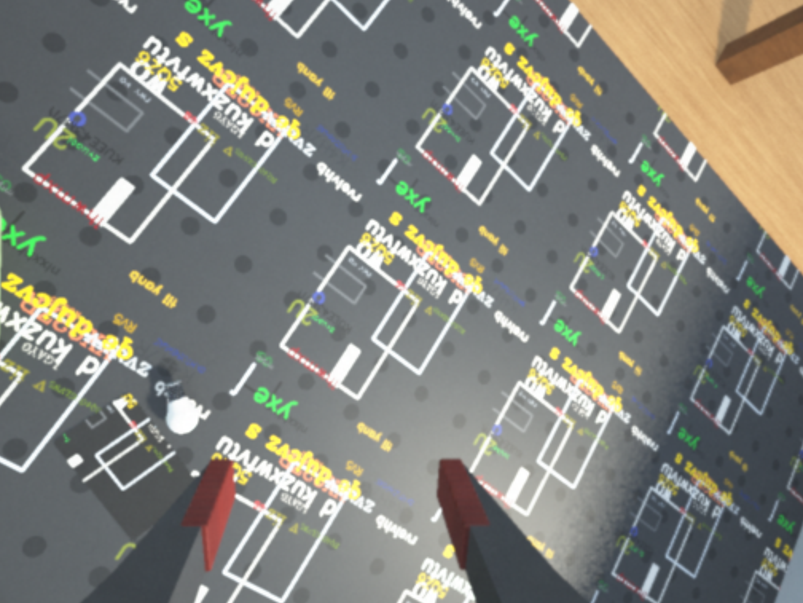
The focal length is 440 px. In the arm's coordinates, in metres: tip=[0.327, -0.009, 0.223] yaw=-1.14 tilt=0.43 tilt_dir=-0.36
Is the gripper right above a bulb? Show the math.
Bulb: at (179, 409)
Where the gripper would land: (257, 389)
Gap right in the image ≈ -0.054 m
Gap up in the image ≈ -0.008 m
Image right, in the arm's axes = (cos(yaw), sin(yaw)) = (cos(-1.14), sin(-1.14)) = (0.418, -0.909)
Image up, in the arm's axes = (-sin(yaw), cos(yaw)) = (0.909, 0.418)
Move = gap right × image right + gap up × image up = -0.054 × (0.418, -0.909) + (-0.008) × (0.909, 0.418) = (-0.030, 0.046) m
Goal = tip + move = (0.327, -0.009) + (-0.030, 0.046) = (0.297, 0.037) m
Distance to move = √((-0.030)² + 0.046²) = 0.055 m
Lined up (within 0.02 m)? 0.055 ≥ 0.02, so no
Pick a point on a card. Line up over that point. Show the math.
Card: at (126, 465)
Where the gripper would land: (257, 389)
Gap right in the image ≈ -0.088 m
Gap up in the image ≈ -0.048 m
Image right, in the arm's axes = (cos(yaw), sin(yaw)) = (cos(-1.14), sin(-1.14)) = (0.418, -0.909)
Image up, in the arm's axes = (-sin(yaw), cos(yaw)) = (0.909, 0.418)
Move = gap right × image right + gap up × image up = -0.088 × (0.418, -0.909) + (-0.048) × (0.909, 0.418) = (-0.080, 0.060) m
Goal = tip + move = (0.327, -0.009) + (-0.080, 0.060) = (0.247, 0.051) m
Distance to move = √((-0.080)² + 0.060²) = 0.100 m
Lined up to begin with (within 0.02 m)? 0.100 ≥ 0.02, so no
